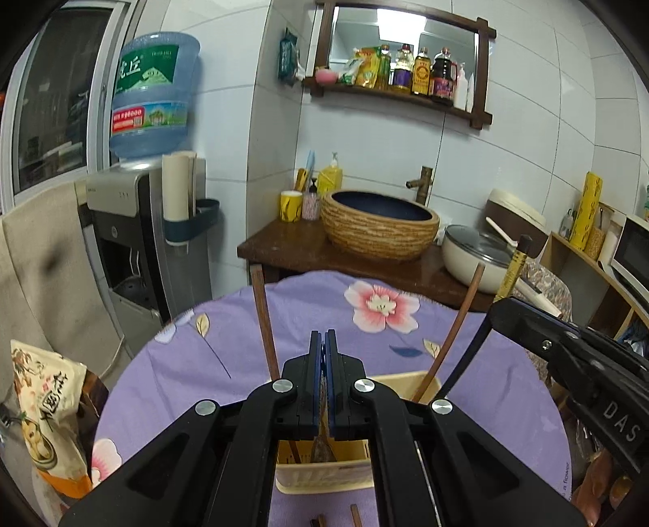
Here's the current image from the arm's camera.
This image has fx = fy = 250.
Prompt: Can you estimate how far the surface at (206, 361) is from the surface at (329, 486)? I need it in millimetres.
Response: Approximately 258mm.

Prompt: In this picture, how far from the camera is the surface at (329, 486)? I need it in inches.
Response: Approximately 6.4in.

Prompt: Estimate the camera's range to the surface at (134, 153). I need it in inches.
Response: Approximately 18.5in.

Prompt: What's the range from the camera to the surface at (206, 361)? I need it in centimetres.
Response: Approximately 33.2cm.

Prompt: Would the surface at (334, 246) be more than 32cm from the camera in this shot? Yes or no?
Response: Yes.

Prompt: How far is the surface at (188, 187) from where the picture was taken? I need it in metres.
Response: Approximately 0.510m.

